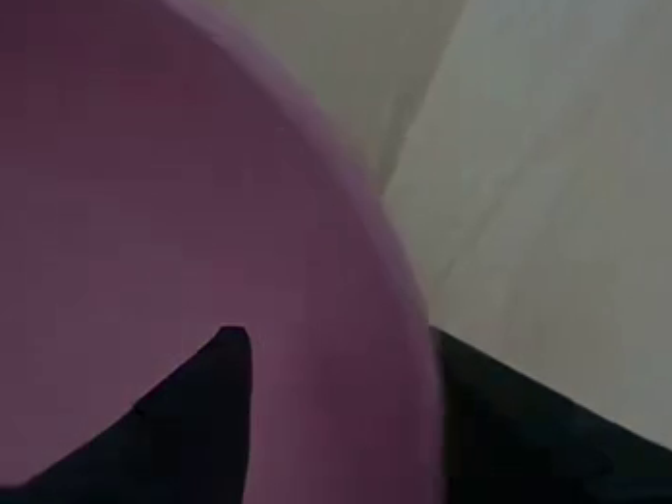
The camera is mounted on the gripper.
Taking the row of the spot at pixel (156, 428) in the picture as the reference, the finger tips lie above it.
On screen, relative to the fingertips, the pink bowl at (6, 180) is higher.
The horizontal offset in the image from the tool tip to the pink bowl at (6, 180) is 2.8 inches to the left.
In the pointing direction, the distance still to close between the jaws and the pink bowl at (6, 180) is 1.5 inches.
